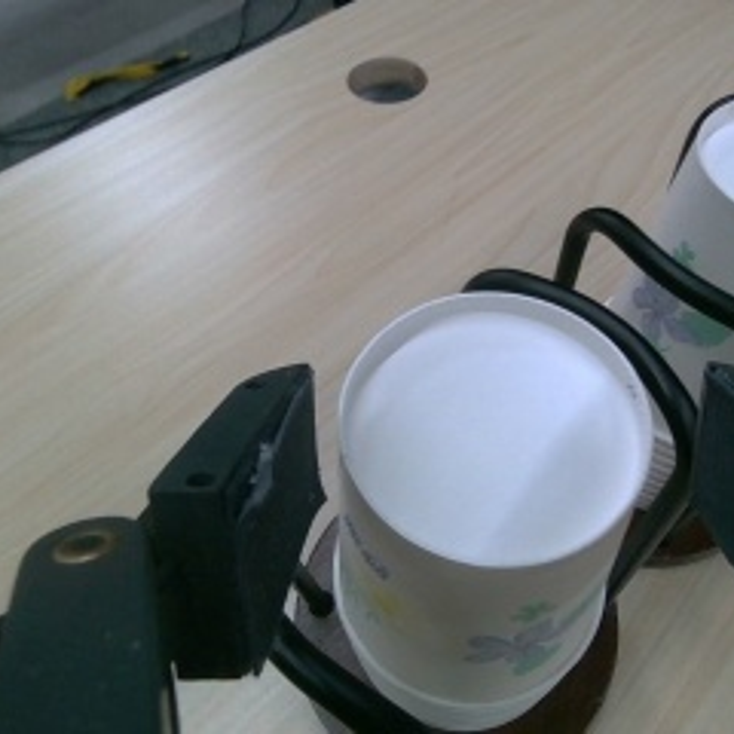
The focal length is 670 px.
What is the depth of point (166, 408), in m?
0.275
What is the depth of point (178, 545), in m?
0.069
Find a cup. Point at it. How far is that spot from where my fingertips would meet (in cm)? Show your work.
Where the fingertips would meet: at (500, 411), depth ~ 11.4 cm
Cup: at (493, 405), depth ~ 11.7 cm
Forward = object depth - fingertip depth = 11.7 - 11.4 = 0.3 cm
Right of the fingertips ~ -0.1 cm
Down from the fingertips ~ -0.1 cm
Straight-line distance = sqrt(forward**2 + right**2 + down**2) = sqrt(0.3**2 + (-0.1)**2 + (-0.1)**2) = 0.3 cm
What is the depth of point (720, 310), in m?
0.142
